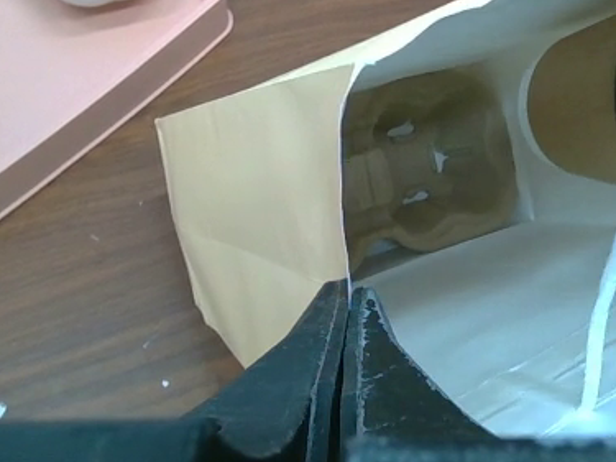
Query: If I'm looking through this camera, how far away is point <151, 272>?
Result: 41.8 cm
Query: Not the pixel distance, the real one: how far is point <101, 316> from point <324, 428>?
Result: 34.6 cm
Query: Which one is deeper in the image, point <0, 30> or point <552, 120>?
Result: Point <0, 30>
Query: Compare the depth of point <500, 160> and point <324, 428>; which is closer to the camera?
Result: Point <324, 428>
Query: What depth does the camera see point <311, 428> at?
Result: 7.7 cm
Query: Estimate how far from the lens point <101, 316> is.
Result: 40.5 cm
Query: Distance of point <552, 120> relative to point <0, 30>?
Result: 38.2 cm
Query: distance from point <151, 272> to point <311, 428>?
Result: 35.5 cm
